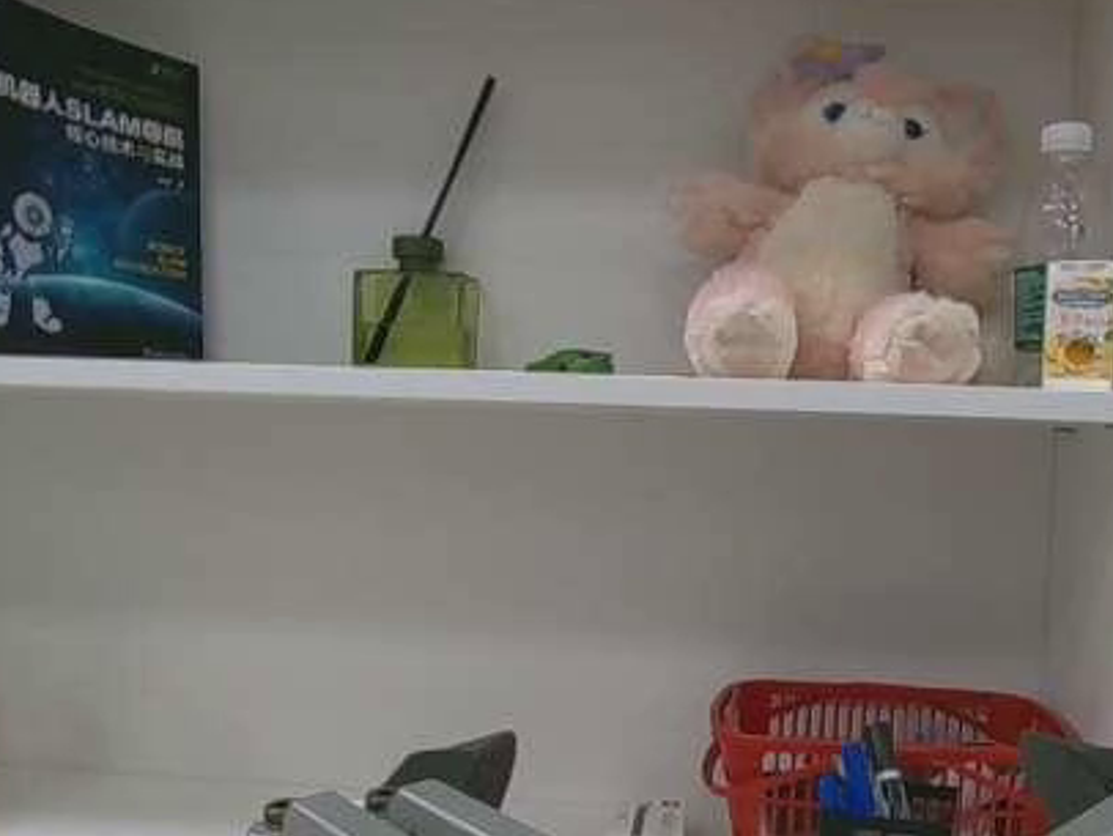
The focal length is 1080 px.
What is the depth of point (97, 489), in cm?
92.5
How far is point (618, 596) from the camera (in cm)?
89.2
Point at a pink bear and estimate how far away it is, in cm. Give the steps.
Location: (859, 259)
Edge pixels: (678, 206), (971, 215)
Apparent size = √((971 - 678)² + (215 - 206)²) = 293 px
True size ≈ 21.8 cm
Depth = focal length · true size / apparent size = 1080 · 21.8 / 293 = 80.4 cm
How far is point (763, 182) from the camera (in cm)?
80.7
